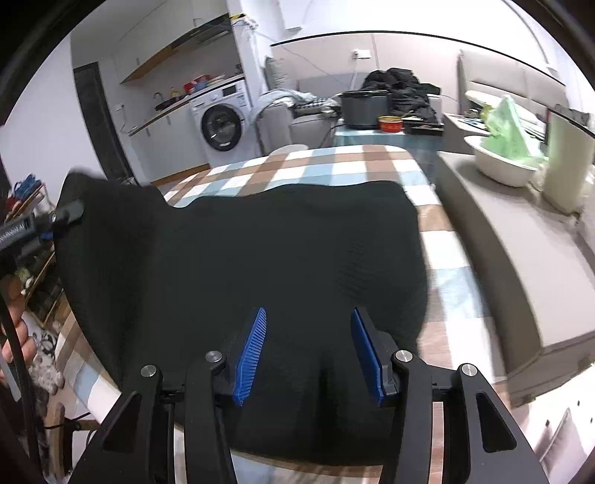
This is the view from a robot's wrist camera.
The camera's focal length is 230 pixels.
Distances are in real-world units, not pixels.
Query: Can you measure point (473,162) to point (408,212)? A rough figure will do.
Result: roughly 19 centimetres
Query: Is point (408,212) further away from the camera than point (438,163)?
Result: nope
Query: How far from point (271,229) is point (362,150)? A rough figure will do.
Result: roughly 39 centimetres
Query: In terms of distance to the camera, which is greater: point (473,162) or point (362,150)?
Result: point (362,150)
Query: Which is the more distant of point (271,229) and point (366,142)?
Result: point (366,142)
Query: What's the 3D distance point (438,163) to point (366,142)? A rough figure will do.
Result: roughly 77 centimetres
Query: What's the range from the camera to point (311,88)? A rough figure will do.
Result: roughly 201 centimetres
